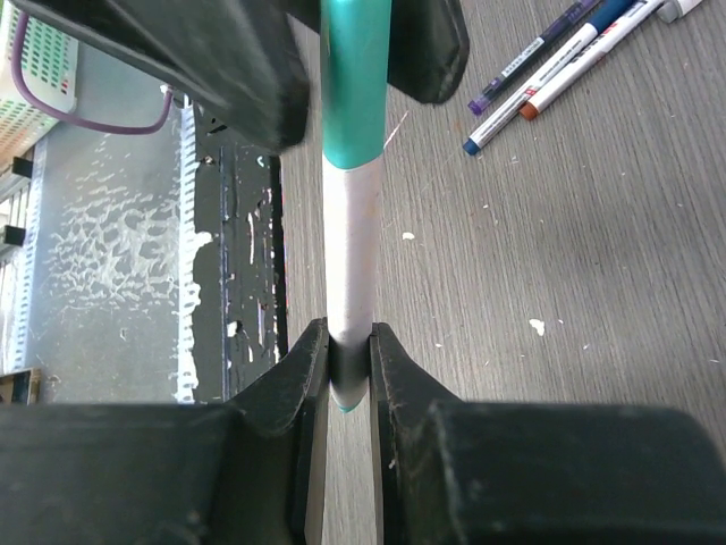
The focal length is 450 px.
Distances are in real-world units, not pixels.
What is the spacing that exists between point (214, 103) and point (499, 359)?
23.5 centimetres

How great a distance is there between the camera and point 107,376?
19.32 inches

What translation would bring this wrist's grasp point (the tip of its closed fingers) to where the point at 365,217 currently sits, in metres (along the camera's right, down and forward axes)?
(0.004, -0.031, -0.054)

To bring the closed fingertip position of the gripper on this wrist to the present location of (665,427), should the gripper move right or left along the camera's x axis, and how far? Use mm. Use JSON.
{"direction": "right", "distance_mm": 25}

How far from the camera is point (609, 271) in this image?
24.3cm

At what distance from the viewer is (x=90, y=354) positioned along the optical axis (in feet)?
1.70

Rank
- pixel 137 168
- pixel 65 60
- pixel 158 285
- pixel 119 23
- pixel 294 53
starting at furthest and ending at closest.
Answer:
pixel 65 60 → pixel 137 168 → pixel 158 285 → pixel 119 23 → pixel 294 53

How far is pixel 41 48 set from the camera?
0.62 meters

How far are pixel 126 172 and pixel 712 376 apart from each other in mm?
589

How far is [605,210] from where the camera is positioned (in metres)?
0.25

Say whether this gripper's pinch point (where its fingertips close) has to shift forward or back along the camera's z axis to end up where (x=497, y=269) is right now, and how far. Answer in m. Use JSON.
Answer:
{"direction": "forward", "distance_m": 0.128}

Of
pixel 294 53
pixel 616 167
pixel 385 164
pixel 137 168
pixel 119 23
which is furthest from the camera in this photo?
pixel 137 168

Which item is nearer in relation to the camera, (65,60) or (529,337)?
(529,337)

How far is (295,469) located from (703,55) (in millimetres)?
299

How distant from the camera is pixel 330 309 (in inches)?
4.63

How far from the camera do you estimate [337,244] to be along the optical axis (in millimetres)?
101

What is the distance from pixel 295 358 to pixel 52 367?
596 mm

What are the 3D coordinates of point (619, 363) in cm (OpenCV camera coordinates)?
(13.9, 4.5, 23.3)

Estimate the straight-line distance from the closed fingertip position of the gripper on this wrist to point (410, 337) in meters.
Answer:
0.16

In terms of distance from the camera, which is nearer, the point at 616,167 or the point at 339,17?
the point at 339,17

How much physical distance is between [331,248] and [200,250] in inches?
14.40

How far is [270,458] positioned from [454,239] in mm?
262

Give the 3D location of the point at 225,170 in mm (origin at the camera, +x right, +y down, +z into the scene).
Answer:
(-130, -105, 438)

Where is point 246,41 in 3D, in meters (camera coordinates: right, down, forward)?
(-0.015, -0.033, 0.061)

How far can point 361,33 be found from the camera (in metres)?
0.07

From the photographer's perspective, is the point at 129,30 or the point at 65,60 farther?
the point at 65,60

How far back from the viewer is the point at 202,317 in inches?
16.48
